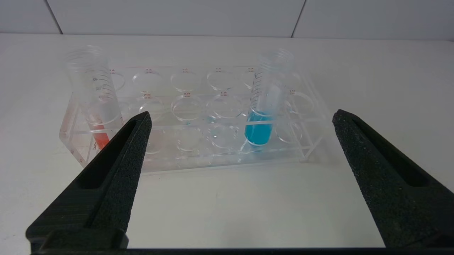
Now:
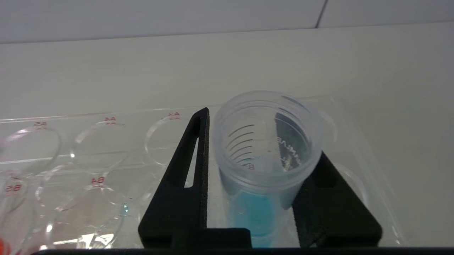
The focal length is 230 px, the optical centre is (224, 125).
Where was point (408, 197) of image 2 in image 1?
[328, 128]
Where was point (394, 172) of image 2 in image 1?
[321, 117]
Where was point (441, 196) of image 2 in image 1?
hidden
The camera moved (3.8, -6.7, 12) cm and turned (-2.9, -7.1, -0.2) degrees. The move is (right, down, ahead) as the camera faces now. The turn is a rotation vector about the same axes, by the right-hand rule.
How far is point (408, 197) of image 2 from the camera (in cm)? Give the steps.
Match in image 1: (328, 128)
Lens distortion: small
Without the rotation = (328, 128) rotated by (2.9, 7.1, 0.2) degrees = (365, 117)
Shift in y = 117 - 197 = -80 px
Pixels from centre = 117 - 125 = -8 px
Depth = (focal length × move down - pixels from centre × move ahead) / shift = (230 × (-6.7) - (-8) × 12) / (-80) = (-1541 - (-96)) / (-80) = -1445 / (-80) = 18.1 cm
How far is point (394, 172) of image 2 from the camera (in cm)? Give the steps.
Match in image 1: (321, 117)
Lens distortion: small
Without the rotation = (321, 117) rotated by (2.9, 7.1, 0.2) degrees = (357, 105)
Shift in y = 105 - 172 = -67 px
Pixels from centre = 105 - 125 = -20 px
Depth = (focal length × move down - pixels from centre × move ahead) / shift = (230 × (-6.7) - (-20) × 12) / (-67) = (-1541 - (-240)) / (-67) = -1301 / (-67) = 19.4 cm
